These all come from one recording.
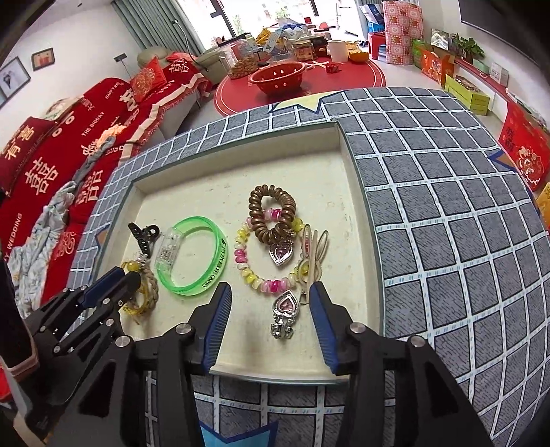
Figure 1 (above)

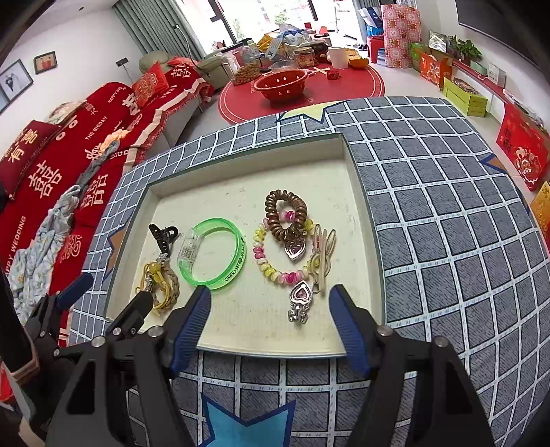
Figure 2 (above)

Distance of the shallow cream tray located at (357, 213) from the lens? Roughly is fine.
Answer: About 8 inches
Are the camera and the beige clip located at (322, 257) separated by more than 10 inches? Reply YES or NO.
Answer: NO
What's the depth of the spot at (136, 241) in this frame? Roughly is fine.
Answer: About 10 inches
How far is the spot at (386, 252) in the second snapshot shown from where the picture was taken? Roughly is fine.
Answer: About 6 inches
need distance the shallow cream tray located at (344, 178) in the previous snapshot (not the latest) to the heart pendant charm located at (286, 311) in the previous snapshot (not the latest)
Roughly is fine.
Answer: About 5 inches
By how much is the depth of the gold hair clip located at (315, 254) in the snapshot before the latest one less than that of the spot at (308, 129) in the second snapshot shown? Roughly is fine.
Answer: 6 inches
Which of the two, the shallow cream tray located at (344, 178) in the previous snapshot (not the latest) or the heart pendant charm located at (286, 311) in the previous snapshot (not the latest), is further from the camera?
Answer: The shallow cream tray
